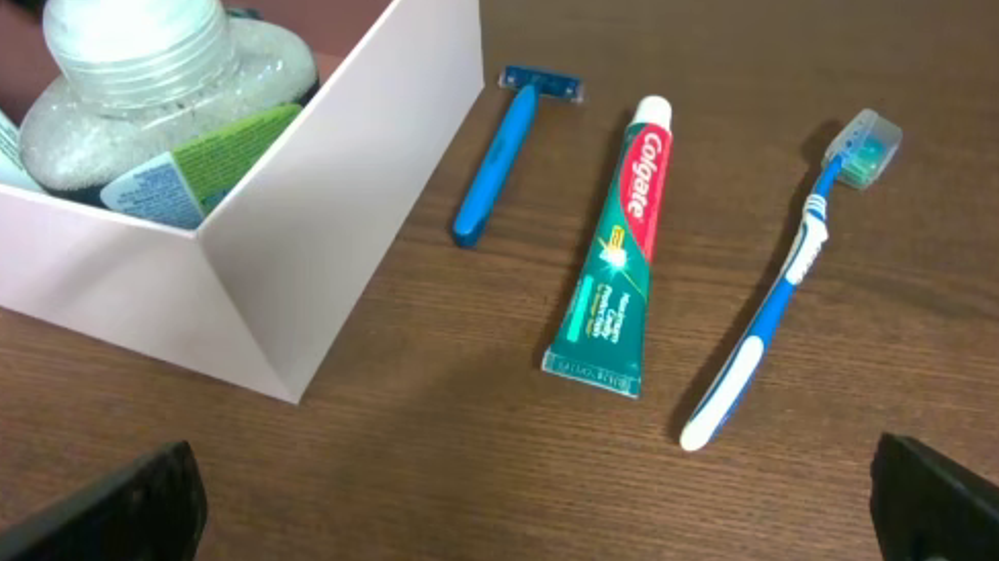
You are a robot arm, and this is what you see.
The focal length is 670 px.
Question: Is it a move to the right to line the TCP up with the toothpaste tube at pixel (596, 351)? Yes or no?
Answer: yes

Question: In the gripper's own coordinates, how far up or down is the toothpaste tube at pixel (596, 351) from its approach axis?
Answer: down by 6.4 cm

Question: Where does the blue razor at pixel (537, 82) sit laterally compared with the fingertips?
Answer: right by 0.7 cm

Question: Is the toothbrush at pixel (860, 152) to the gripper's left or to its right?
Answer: right

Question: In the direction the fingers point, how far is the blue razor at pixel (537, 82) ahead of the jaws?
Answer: 26.8 cm

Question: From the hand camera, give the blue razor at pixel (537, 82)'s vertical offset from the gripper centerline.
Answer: up by 0.1 cm

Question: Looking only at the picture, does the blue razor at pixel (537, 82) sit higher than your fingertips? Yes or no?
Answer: yes

